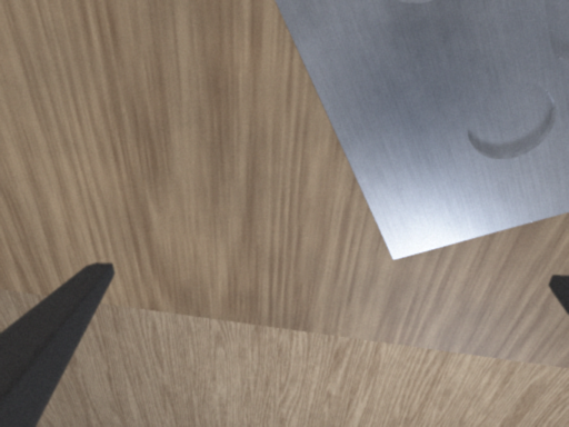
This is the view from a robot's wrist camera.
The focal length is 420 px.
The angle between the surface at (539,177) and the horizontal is 0 deg.
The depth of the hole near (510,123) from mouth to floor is 0.4cm.
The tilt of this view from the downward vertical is 36 deg.
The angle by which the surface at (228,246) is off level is 0 deg.
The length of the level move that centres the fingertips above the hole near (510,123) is 7.9cm.
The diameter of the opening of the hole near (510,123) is 3.7cm.
